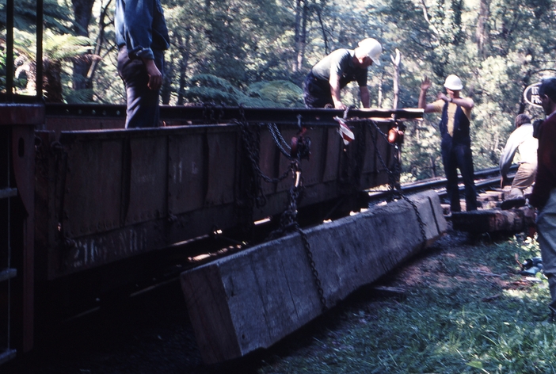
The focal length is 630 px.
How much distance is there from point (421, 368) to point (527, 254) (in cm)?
464

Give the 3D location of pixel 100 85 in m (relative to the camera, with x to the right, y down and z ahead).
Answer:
(-6.54, -3.73, 23.17)

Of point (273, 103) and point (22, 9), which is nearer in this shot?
point (22, 9)

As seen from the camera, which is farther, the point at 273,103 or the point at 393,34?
the point at 393,34

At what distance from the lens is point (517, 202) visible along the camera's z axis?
10.6 metres

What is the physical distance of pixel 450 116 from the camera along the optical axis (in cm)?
1048

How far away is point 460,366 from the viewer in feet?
14.4

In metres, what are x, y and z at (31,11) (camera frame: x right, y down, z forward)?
(-4.66, -3.31, 11.84)

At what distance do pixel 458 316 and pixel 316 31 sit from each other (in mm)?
38396

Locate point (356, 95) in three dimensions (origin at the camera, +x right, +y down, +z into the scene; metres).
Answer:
(5.07, -5.88, 40.28)

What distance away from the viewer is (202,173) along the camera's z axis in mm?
5127

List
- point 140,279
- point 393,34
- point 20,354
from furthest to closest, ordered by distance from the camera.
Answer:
point 393,34 > point 140,279 > point 20,354

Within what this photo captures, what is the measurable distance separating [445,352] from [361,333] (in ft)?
2.75

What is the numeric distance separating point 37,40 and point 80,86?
11222mm

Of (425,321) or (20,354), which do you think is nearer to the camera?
(20,354)

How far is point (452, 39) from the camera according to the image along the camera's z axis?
29722 mm

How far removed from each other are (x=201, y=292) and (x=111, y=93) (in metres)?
22.9

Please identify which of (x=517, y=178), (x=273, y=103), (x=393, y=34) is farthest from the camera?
(x=393, y=34)

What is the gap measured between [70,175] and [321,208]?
15.9ft

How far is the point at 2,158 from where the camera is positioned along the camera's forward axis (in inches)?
114

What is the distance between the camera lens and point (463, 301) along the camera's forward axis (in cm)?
627

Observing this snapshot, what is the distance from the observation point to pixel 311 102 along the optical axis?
30.2 feet

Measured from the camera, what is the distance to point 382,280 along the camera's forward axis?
7.03 metres
